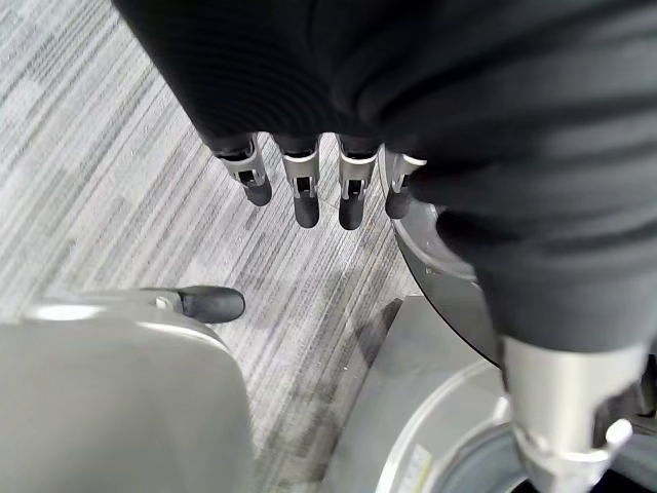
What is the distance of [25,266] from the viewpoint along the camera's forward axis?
0.476 m

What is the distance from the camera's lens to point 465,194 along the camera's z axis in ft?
0.214

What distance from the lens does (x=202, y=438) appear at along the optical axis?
7.43 inches

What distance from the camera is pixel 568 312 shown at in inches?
2.83

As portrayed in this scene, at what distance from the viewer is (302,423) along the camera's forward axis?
0.586 meters

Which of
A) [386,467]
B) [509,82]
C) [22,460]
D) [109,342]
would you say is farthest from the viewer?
[386,467]

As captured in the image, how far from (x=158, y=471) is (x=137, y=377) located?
1.97 inches

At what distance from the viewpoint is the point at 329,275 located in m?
0.599

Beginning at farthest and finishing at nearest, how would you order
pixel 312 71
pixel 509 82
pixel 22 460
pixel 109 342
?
pixel 109 342, pixel 22 460, pixel 312 71, pixel 509 82

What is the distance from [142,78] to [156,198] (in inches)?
7.55

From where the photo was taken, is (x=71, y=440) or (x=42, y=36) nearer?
(x=71, y=440)

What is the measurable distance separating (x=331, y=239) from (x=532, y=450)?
51.1 centimetres

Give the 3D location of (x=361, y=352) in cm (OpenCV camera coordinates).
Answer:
(4.9, 16.8, 61.5)

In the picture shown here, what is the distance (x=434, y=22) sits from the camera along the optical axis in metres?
0.046

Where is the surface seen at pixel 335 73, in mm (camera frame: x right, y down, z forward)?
(0, -37, 62)

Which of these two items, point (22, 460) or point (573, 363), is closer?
point (573, 363)

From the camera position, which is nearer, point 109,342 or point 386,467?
point 109,342

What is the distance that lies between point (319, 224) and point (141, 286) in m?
0.313

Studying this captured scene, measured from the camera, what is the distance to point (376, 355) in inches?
22.56

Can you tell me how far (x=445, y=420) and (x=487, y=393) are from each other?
60 millimetres

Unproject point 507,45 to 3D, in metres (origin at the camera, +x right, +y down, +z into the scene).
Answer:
(0.024, -0.031, 0.045)

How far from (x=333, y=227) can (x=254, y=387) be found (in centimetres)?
31.9

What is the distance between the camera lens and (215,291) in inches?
20.18
